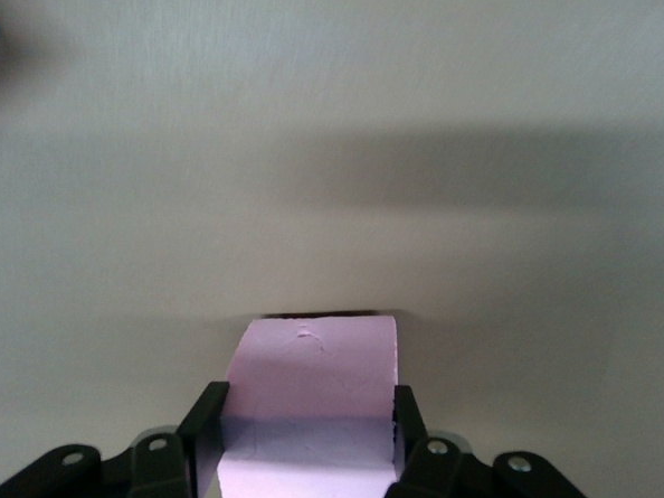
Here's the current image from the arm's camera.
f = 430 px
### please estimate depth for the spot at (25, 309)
0.209 m

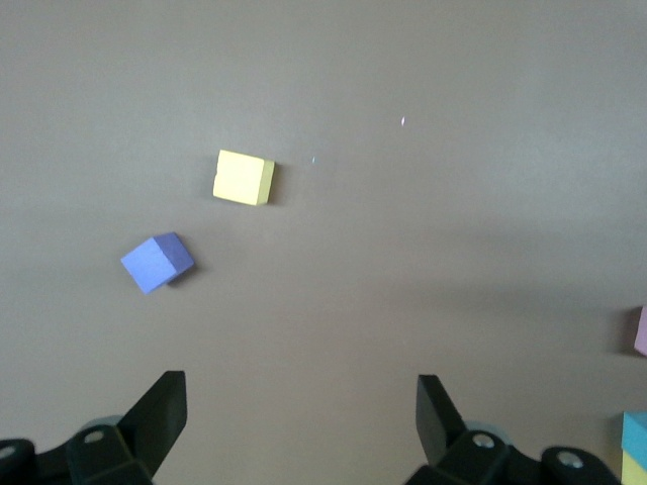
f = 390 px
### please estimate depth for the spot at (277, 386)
0.609 m

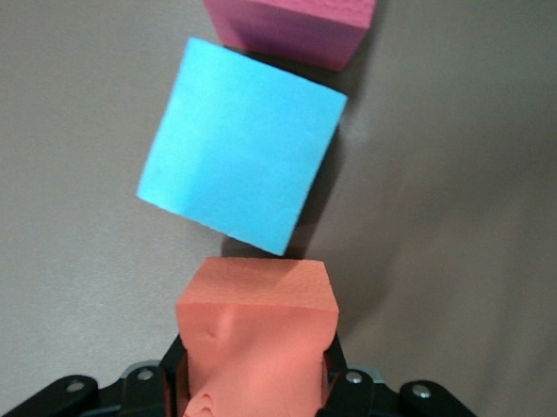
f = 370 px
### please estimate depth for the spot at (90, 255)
0.197 m

